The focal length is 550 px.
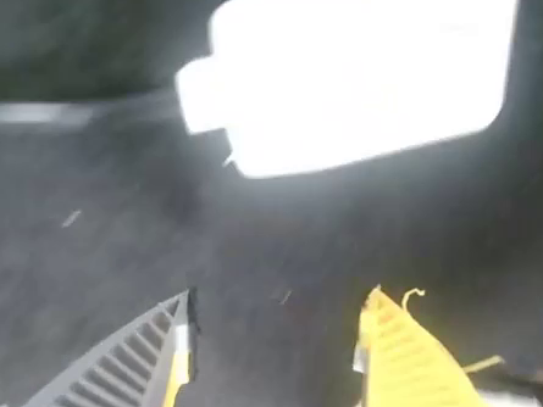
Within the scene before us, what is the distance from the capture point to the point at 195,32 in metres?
0.11

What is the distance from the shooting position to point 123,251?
13.6 centimetres

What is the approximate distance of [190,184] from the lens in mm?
129

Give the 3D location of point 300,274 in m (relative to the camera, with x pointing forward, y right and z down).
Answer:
(0.148, 0.008, 0.019)

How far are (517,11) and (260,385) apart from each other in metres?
0.12

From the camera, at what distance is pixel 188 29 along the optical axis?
0.11 metres

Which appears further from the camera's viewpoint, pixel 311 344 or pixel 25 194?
pixel 311 344

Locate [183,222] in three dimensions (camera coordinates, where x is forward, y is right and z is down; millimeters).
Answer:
(134, -21, 5)

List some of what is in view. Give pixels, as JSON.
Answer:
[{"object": "thin dark cord", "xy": [21, 116]}, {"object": "white rectangular block", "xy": [361, 61]}]

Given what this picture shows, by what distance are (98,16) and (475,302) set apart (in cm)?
12.5

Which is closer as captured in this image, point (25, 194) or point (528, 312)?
point (25, 194)

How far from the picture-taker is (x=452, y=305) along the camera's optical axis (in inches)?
6.37

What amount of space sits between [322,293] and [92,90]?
0.08 meters

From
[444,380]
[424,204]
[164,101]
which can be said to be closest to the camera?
[444,380]

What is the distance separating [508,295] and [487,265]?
1.5cm

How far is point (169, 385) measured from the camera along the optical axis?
104 mm

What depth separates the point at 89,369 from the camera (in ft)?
0.31

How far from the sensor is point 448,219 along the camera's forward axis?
0.479ft
